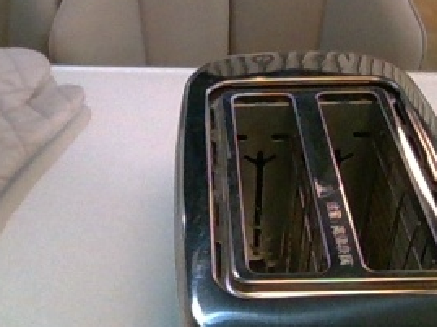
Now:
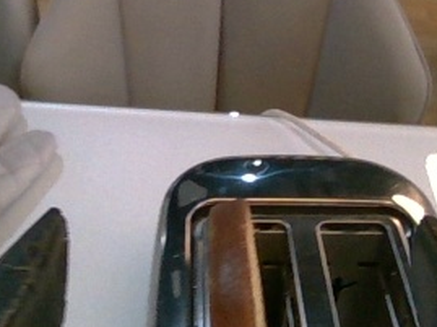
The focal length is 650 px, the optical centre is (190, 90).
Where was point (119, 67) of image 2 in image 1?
[137, 36]
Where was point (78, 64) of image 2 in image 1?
[100, 34]
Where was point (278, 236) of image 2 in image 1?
[284, 107]
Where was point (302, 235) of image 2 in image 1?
[304, 102]
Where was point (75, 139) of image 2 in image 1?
[101, 93]
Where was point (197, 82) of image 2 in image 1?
[210, 49]
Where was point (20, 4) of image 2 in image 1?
out of view
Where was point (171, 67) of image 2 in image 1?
[185, 38]
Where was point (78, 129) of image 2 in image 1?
[103, 86]
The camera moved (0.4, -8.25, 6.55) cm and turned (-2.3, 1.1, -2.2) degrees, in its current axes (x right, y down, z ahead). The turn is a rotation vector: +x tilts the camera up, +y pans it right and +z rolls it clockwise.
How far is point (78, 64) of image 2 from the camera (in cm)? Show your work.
Same point in image 1: (100, 34)
Lens distortion: small
Without the rotation = (100, 34) rotated by (2.3, -1.1, 2.2) degrees = (90, 4)
Shift in y = 4 - 64 = -60 px
Pixels from centre = 4 - 90 = -86 px
Depth = (focal length * move down - pixels from centre * move ahead) / shift = (650 * (-8.25) - (-86) * 6.55) / (-60) = (-5362.5 - (-563.3)) / (-60) = -4799.2 / (-60) = 80.0 cm
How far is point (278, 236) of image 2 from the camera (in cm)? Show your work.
Same point in image 1: (284, 107)
Lens distortion: small
Without the rotation = (284, 107) rotated by (2.3, -1.1, 2.2) degrees = (271, 84)
Shift in y = 84 - 236 = -152 px
Pixels from centre = 84 - 90 = -6 px
Depth = (focal length * move down - pixels from centre * move ahead) / shift = (650 * (-8.25) - (-6) * 6.55) / (-152) = (-5362.5 - (-39.3)) / (-152) = -5323.2 / (-152) = 35.0 cm
